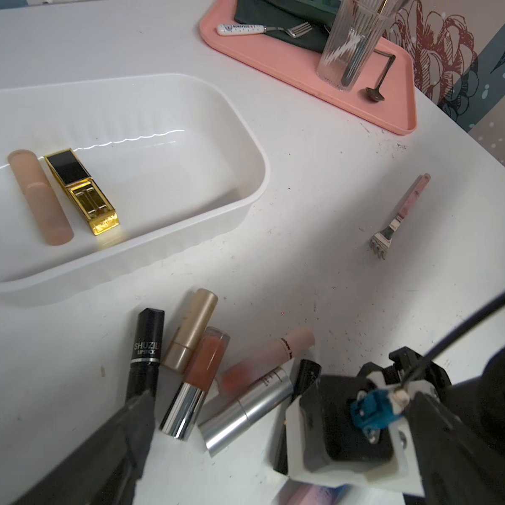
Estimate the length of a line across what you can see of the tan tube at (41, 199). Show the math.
True size ≈ 9.2 cm
Endpoints: (18, 150), (62, 244)
Size in the image = √((62 - 18)² + (244 - 150)²) = 104 px
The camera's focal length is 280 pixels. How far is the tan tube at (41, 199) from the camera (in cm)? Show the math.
Distance = focal length × true size / size in the image = 280 × 9.2 / 104 = 24.8 cm
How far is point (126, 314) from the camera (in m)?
0.237
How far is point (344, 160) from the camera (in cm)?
40.8
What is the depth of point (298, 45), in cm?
50.3
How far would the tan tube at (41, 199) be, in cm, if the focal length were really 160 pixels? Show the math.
Distance = focal length × true size / size in the image = 160 × 9.2 / 104 = 14.2 cm
